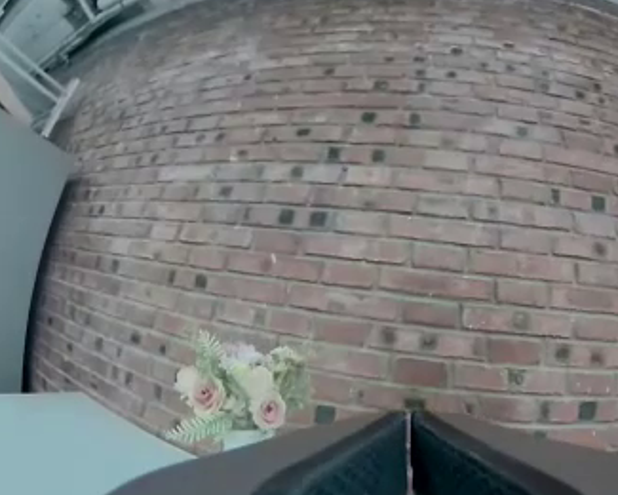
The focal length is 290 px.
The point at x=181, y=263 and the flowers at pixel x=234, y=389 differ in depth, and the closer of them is the flowers at pixel x=234, y=389.
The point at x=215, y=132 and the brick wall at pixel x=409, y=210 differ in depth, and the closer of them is the brick wall at pixel x=409, y=210.
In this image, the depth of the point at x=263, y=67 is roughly 96 cm.
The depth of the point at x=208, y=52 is 114 cm.
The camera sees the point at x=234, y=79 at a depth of 99 cm.
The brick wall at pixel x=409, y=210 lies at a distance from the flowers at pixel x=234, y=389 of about 49 cm.
